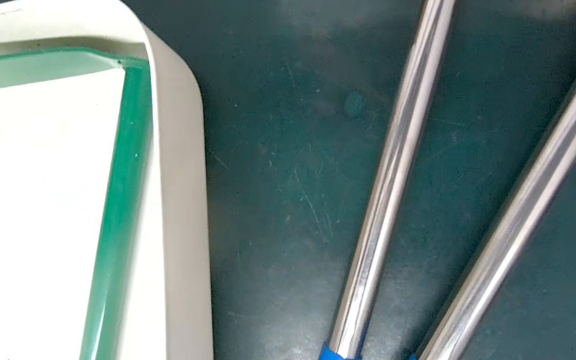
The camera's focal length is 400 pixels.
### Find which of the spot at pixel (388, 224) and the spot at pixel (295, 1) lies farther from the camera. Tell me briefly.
That would be the spot at pixel (295, 1).

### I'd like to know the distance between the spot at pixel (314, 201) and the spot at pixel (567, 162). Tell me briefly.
Best guess: 14.5 centimeters.

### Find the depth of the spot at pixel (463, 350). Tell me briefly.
Looks like 22.8 centimeters.

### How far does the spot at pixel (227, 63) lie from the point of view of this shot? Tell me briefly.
28.6 centimeters from the camera.

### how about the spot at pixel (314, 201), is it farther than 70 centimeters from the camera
No

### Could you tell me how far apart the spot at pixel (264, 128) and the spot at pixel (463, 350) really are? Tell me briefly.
Approximately 17.9 centimeters.

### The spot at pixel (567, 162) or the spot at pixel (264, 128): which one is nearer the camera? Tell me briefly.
the spot at pixel (567, 162)

